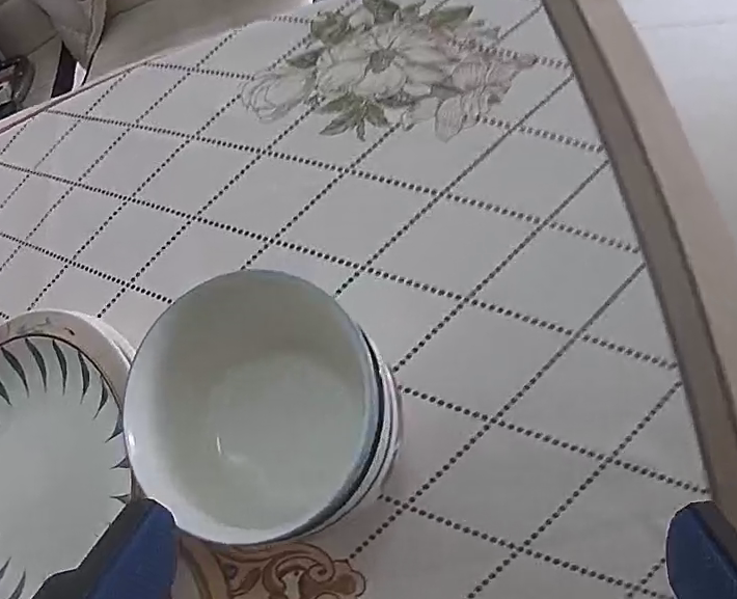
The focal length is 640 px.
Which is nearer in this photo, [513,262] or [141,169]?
[513,262]

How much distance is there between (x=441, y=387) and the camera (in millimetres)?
337

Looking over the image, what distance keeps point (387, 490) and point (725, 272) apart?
0.220 meters

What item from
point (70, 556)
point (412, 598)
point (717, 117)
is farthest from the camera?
point (717, 117)

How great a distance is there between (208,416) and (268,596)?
106 millimetres

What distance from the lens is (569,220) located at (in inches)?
13.76

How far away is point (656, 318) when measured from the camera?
318 millimetres

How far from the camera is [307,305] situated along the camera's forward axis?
281mm

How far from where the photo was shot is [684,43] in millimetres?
1186

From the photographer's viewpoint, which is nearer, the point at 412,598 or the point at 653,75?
the point at 412,598

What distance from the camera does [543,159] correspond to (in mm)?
366

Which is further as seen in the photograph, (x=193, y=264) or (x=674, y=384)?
(x=193, y=264)

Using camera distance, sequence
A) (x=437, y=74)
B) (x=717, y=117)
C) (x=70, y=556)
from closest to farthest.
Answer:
1. (x=70, y=556)
2. (x=437, y=74)
3. (x=717, y=117)

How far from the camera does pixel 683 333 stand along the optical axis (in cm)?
31.1

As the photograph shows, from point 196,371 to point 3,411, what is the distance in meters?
0.186

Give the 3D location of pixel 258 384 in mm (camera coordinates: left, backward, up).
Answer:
(55, -317, -42)

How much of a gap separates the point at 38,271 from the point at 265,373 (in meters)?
0.242

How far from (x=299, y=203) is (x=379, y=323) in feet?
0.319

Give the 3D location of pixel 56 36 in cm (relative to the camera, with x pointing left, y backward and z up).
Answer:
(59.9, -104.4, 50.1)

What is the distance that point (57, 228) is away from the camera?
45.1cm

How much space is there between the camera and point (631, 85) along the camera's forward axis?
368mm

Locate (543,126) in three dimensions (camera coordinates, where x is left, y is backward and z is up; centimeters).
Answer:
(-10.6, -37.4, 10.8)

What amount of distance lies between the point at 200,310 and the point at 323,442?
0.087m
